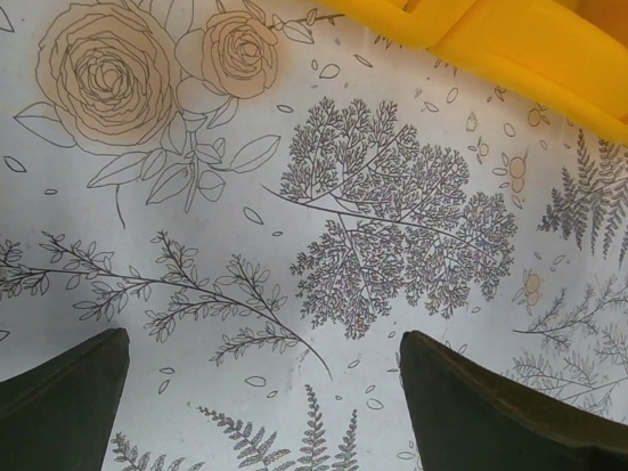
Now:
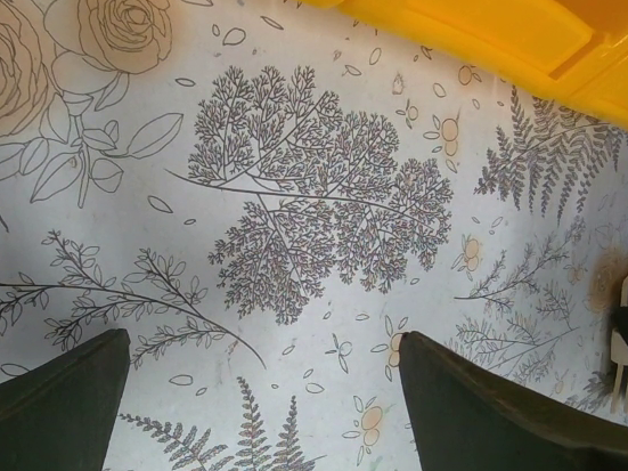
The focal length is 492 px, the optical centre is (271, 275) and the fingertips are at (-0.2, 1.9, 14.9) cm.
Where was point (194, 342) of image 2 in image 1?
[270, 346]
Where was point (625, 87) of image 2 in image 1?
out of view
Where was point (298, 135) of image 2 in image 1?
[378, 162]
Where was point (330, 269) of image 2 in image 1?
[398, 290]
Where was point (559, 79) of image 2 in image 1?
out of view
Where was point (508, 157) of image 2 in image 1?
[572, 198]
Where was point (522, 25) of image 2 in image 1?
[597, 72]
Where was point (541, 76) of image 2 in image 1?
[612, 121]
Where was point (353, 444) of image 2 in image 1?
[407, 465]
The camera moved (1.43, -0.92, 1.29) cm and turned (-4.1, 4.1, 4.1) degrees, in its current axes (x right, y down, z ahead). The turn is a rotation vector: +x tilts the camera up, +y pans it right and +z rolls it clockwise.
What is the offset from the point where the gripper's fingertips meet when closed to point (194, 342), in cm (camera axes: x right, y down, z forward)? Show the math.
Match in image 1: (270, 346)
Lens distortion: small
Corrected for the turn = (270, 346) rotated by (4.1, -4.1, -4.1) degrees = (239, 312)
Disparity in x = 239 - 194 = 45 px
Pixels from centre = 239 - 271 = -32 px
Depth = (focal length * move right - pixels from centre * move ahead) / disparity = (492 * 1.43 - (-32) * 1.29) / 45 = (703.56 - (-41.28)) / 45 = 744.84 / 45 = 16.6 cm
Right of the camera = (x - centre x) * depth / focal length = (194 - 271) * 16.6 / 492 = -2.6 cm
Down from the camera = (y - centre y) * depth / focal length = (342 - 275) * 16.6 / 492 = 2.3 cm
Offset = (right, down, depth) - fingertips = (-2.6, 2.3, 16.6) - (-0.2, 1.9, 14.9) = (-2.4, 0.4, 1.7) cm
If I closed now, would that point be between the fingertips? maybe
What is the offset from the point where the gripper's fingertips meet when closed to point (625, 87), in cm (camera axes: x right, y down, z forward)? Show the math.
Match in image 1: out of view, so can't triangulate
Depth by eye ≈ 20.4 cm
Right of the camera ≈ 14.9 cm
Down from the camera ≈ -7.9 cm
Offset = (right, down, depth) - fingertips = (14.9, -7.9, 20.4) - (-0.2, 1.9, 14.9) = (15.1, -9.8, 5.5) cm
If I closed now, would that point be between the fingertips? no
